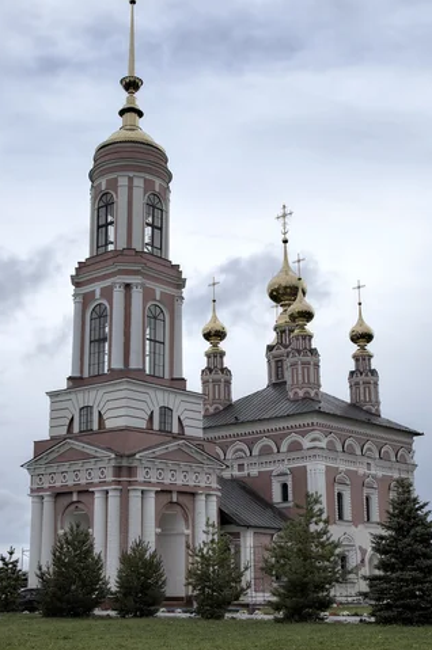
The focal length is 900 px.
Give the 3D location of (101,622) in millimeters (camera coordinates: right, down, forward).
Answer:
(-2957, 7662, 23349)

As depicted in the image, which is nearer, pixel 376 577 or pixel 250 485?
pixel 376 577

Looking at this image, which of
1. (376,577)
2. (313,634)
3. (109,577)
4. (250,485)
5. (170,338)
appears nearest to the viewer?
(313,634)

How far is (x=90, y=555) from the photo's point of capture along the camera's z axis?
26.5 meters

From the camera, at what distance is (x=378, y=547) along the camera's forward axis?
23.8 m

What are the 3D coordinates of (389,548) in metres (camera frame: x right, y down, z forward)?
(4.50, 5.83, 23.52)

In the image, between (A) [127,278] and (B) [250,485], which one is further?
(B) [250,485]

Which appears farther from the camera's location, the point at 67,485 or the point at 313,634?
the point at 67,485

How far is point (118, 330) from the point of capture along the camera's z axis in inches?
1366

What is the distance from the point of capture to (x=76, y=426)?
35.4 meters

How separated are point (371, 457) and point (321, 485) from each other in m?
5.33

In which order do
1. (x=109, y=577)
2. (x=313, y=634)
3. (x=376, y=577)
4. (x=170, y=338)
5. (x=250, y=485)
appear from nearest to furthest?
(x=313, y=634) → (x=376, y=577) → (x=109, y=577) → (x=170, y=338) → (x=250, y=485)

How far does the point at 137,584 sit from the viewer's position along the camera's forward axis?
25938 millimetres

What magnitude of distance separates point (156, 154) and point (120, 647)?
24961 millimetres

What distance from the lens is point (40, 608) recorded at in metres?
27.3

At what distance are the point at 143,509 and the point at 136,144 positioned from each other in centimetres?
1500

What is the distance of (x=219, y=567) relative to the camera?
1018 inches

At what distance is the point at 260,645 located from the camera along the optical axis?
56.0 feet

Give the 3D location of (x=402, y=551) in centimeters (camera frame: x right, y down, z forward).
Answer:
(479, 581, 2317)

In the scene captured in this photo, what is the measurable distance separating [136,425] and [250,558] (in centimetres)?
1001

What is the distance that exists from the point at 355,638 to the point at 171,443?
53.2 ft

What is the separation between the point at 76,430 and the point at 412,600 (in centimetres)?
1672

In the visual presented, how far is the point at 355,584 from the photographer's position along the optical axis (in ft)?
143
